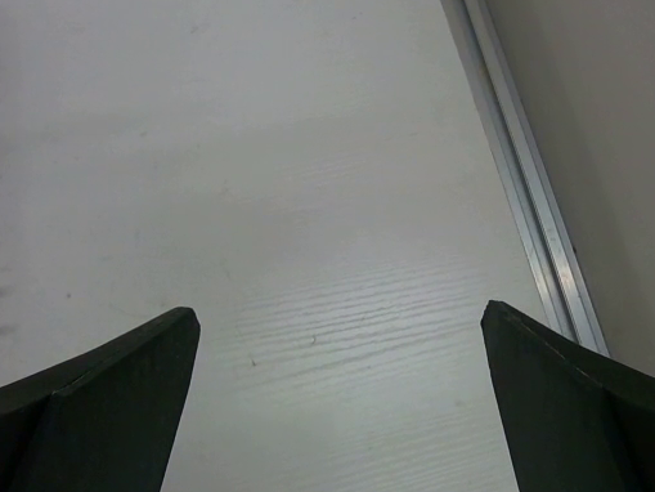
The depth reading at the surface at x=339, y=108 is 351 millimetres.
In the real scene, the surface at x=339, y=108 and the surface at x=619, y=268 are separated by 213 millimetres, point to point.
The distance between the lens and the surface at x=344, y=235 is 321 millimetres.
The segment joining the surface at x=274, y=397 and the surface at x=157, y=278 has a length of 103 millimetres.
